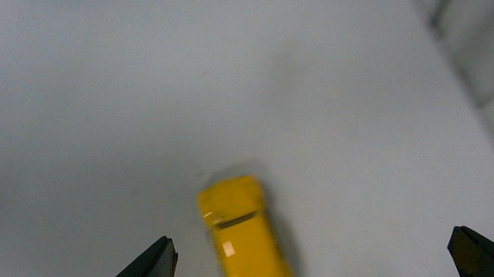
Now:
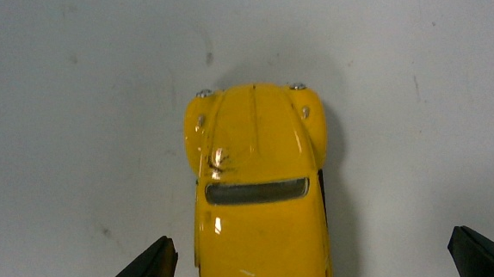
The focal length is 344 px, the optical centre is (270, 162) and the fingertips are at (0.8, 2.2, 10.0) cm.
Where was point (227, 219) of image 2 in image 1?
[227, 234]
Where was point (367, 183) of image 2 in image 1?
[290, 210]
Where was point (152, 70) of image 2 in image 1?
[173, 187]
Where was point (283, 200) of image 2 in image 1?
[248, 221]
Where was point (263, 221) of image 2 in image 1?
[242, 233]
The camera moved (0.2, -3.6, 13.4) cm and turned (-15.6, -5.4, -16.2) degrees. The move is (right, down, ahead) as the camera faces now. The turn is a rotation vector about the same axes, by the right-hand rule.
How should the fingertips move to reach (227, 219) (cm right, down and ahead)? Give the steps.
Match in image 1: (227, 234)
Lens distortion: small
Without the rotation = (227, 234) rotated by (15.6, 5.4, 16.2) degrees = (255, 130)
Shift in y = 130 − 219 = -89 px
Pixels from centre = 130 − 162 = -32 px
Depth = (focal length × move down − pixels from centre × move ahead) / shift = (344 × (-3.6) − (-32) × 13.4) / (-89) = (-1238.4 − (-428.8)) / (-89) = -809.6 / (-89) = 9.1 cm
Right of the camera = (x − centre x) × depth / focal length = (227 − 270) × 9.1 / 344 = -1.1 cm
Down from the camera = (y − centre y) × depth / focal length = (219 − 162) × 9.1 / 344 = 1.5 cm
From the fingertips = (right, down, depth) − fingertips = (-1.1, 1.5, 9.1) − (0.8, 2.2, 10.0) = (-1.9, -0.7, -0.9) cm
If I closed now, would that point be between the fingertips? maybe
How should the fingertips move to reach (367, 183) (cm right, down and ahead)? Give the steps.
Match in image 1: (290, 210)
Lens distortion: small
Without the rotation = (290, 210) rotated by (15.6, 5.4, 16.2) degrees = (321, 125)
Shift in y = 125 − 183 = -58 px
Pixels from centre = 125 − 162 = -37 px
Depth = (focal length × move down − pixels from centre × move ahead) / shift = (344 × (-3.6) − (-37) × 13.4) / (-58) = (-1238.4 − (-495.8)) / (-58) = -742.6 / (-58) = 12.8 cm
Right of the camera = (x − centre x) × depth / focal length = (367 − 270) × 12.8 / 344 = 3.6 cm
Down from the camera = (y − centre y) × depth / focal length = (183 − 162) × 12.8 / 344 = 0.8 cm
From the fingertips = (right, down, depth) − fingertips = (3.6, 0.8, 12.8) − (0.8, 2.2, 10.0) = (2.8, -1.4, 2.8) cm
If I closed now, would that point be between the fingertips? no
